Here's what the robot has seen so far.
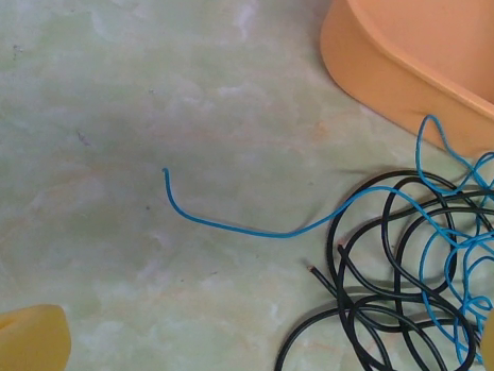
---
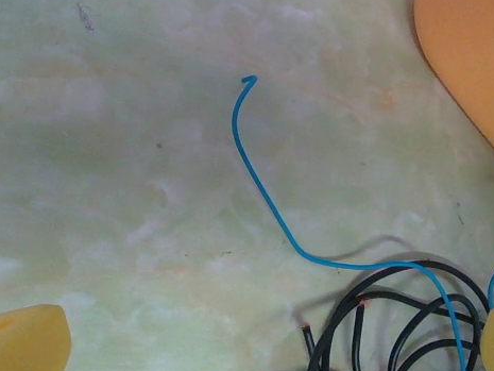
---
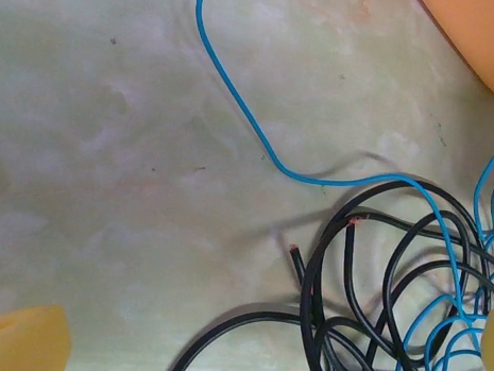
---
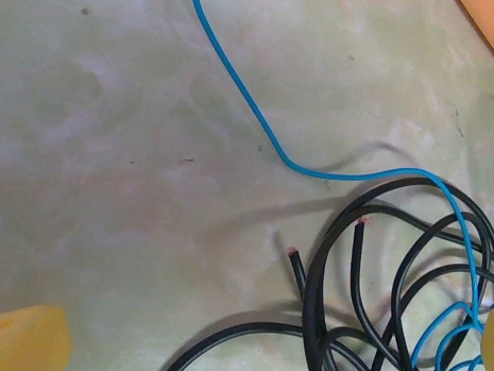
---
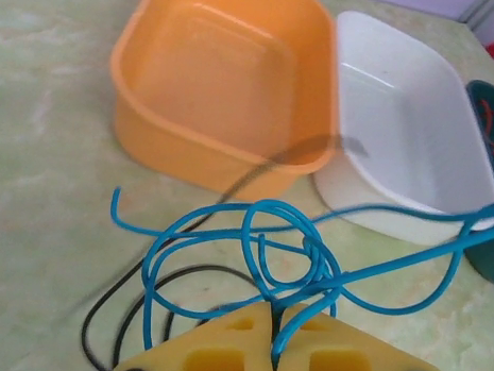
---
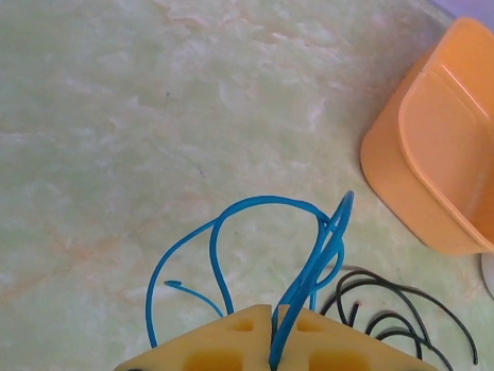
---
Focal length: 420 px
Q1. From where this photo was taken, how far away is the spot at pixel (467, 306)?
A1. 37.5 centimeters

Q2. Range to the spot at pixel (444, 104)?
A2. 45.3 centimeters

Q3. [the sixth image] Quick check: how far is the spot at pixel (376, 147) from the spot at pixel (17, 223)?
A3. 26.2 centimeters

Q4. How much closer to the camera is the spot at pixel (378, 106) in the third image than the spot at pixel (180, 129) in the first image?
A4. 5.3 centimeters

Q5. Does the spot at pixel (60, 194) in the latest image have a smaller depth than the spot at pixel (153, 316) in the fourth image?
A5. no

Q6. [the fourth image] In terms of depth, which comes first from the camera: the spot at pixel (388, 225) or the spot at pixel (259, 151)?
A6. the spot at pixel (259, 151)

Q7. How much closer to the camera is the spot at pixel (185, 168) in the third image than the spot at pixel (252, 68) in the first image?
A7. 11.6 centimeters

